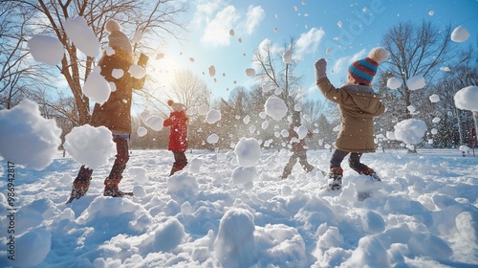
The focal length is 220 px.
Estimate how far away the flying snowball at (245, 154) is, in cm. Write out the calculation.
Edge pixels: (246, 137), (246, 167)
Real size ≈ 32.2 cm
Size in the image = 167 − 137 = 30 px
Depth = focal length × real size / size in the image = 220 × 32.2 / 30 = 236.1 cm
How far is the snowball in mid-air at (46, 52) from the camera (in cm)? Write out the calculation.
Edge pixels: (29, 49), (64, 49)
Real size ≈ 25.1 cm
Size in the image = 64 − 29 = 35 px
Depth = focal length × real size / size in the image = 220 × 25.1 / 35 = 157.8 cm
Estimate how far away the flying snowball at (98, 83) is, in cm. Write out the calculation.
Edge pixels: (99, 67), (86, 96)
Real size ≈ 26.4 cm
Size in the image = √((99 − 86)² + (96 − 67)²) = 32 px
Depth = focal length × real size / size in the image = 220 × 26.4 / 32 = 181.5 cm
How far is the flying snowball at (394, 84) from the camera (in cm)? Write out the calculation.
Edge pixels: (386, 83), (401, 83)
Real size ≈ 22.5 cm
Size in the image = 401 − 386 = 15 px
Depth = focal length × real size / size in the image = 220 × 22.5 / 15 = 330.0 cm
